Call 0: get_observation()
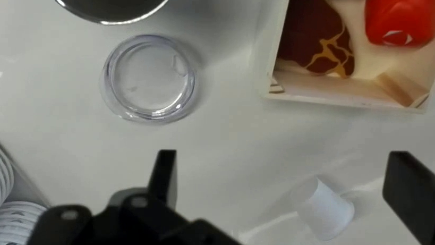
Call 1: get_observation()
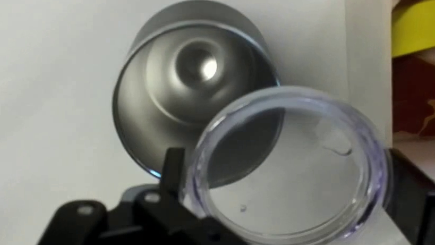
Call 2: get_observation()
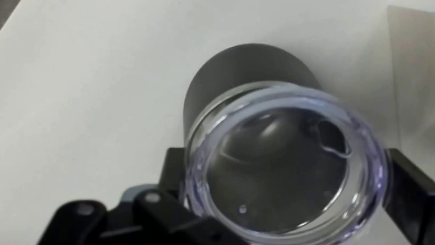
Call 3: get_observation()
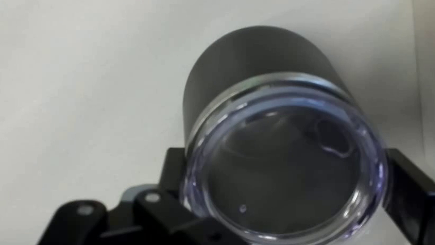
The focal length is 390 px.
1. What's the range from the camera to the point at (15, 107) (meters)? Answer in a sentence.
The distance from the camera to the point at (15, 107) comes out to 0.27 m.
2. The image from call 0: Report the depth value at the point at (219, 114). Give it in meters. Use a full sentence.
The point at (219, 114) lies at roughly 0.36 m from the camera.
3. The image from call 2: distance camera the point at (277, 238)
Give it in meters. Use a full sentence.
The range from the camera to the point at (277, 238) is 0.17 m.
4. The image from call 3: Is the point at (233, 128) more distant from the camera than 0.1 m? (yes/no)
yes
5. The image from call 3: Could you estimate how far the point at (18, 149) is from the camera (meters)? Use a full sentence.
As far as I can tell, the point at (18, 149) is 0.28 m from the camera.
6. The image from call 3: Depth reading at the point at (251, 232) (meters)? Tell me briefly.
The point at (251, 232) sits 0.17 m from the camera.
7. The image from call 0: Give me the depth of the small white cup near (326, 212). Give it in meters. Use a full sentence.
Looking through the camera, the small white cup near (326, 212) is about 0.39 m away.
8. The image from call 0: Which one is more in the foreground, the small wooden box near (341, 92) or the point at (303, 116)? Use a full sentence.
Between the point at (303, 116) and the small wooden box near (341, 92), the nearer to the camera turns out to be the small wooden box near (341, 92).
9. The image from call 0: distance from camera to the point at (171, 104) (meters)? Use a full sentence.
Seen from the camera, the point at (171, 104) lies at a depth of 0.35 m.
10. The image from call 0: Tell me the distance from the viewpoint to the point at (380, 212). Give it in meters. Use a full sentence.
The point at (380, 212) lies at roughly 0.43 m from the camera.
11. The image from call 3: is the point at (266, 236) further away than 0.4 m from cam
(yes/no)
no
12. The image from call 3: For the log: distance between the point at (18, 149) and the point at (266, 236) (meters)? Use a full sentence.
Measured in 3D, the distance from the point at (18, 149) to the point at (266, 236) is 0.20 m.
